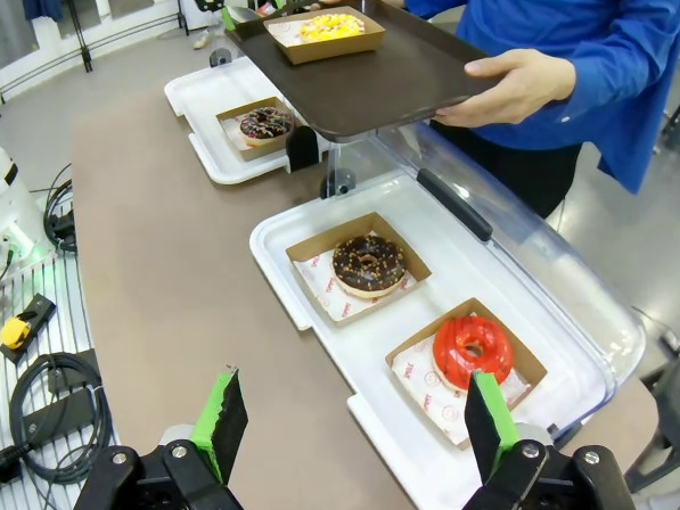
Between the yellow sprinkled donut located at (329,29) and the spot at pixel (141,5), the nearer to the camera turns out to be the yellow sprinkled donut located at (329,29).
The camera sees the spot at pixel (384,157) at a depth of 704 mm.
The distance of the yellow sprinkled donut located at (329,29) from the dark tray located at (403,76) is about 146 mm.
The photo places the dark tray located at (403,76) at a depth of 466 mm.
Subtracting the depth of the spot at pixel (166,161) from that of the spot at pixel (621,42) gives -304 mm.
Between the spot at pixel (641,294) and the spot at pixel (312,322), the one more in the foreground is the spot at pixel (312,322).
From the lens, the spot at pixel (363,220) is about 567 mm away.
